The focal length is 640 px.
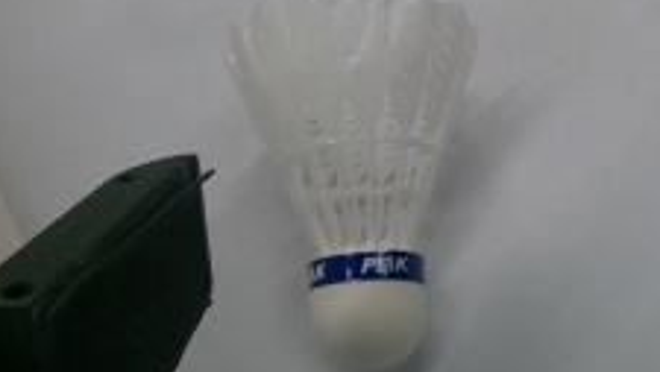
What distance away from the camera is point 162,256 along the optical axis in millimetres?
85

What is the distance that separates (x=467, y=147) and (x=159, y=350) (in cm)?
11.6

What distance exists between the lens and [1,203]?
0.212 metres

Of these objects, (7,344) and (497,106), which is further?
(497,106)

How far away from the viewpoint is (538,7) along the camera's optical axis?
199 millimetres

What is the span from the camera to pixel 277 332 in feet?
0.544

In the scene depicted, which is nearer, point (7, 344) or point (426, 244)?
point (7, 344)

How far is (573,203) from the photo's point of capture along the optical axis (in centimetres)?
16.1

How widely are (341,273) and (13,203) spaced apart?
0.399ft

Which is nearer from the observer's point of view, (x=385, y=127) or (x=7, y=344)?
(x=7, y=344)

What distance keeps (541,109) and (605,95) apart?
1.9cm

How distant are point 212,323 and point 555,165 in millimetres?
100

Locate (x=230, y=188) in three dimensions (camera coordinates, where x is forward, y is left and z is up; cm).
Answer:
(19.3, 2.8, -0.1)

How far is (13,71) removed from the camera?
24.5 cm

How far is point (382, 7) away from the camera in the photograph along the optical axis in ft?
0.515

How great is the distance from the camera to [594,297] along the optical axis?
147mm

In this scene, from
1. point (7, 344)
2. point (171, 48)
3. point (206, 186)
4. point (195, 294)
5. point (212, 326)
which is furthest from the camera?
point (171, 48)

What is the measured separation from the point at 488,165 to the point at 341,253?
0.181 feet

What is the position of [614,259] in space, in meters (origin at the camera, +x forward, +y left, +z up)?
(0.151, -0.070, -0.018)

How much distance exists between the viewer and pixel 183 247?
90mm

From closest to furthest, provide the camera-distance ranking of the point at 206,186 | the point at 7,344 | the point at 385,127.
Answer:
the point at 7,344, the point at 385,127, the point at 206,186

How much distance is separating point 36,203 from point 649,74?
0.189 meters

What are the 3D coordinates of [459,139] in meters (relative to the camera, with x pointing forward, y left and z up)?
(0.181, -0.038, 0.014)
